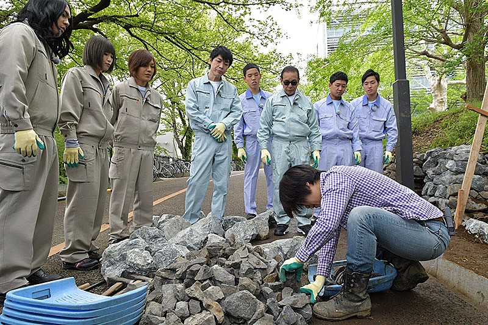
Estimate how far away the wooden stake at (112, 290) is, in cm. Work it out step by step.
Endpoints: (104, 295), (121, 282)
Physical span ≈ 15.0 cm
Span in pixels = sqrt((121 - 104)^2 + (295 - 282)^2) = 21 px
Focal length ≈ 370 px
Depth = focal length * physical span / span in pixels = 370 * 15.0 / 21 = 264.3 cm
